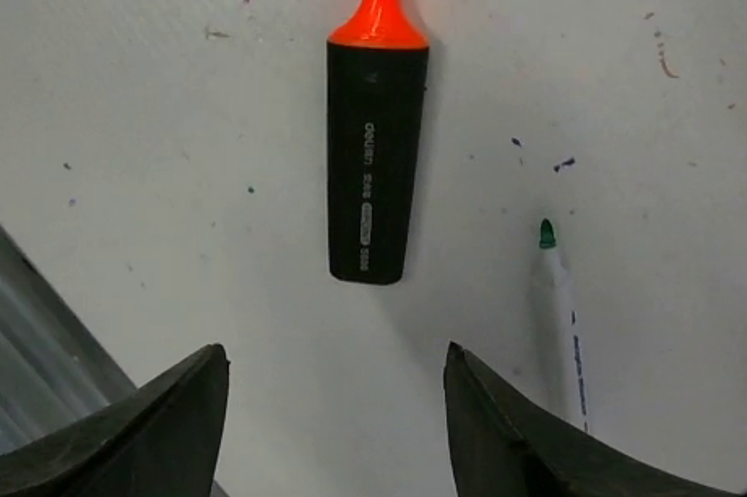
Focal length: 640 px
gripper lateral delta to the green cap at 546,241 (m; positive means right) ... 0.063
gripper lateral delta to the orange cap at 380,25 (m; positive means right) ... 0.011
TCP to the orange cap at 380,25 along tool axis (m) ... 0.076
fingertip plane to the green cap at 546,241 (m) ... 0.054
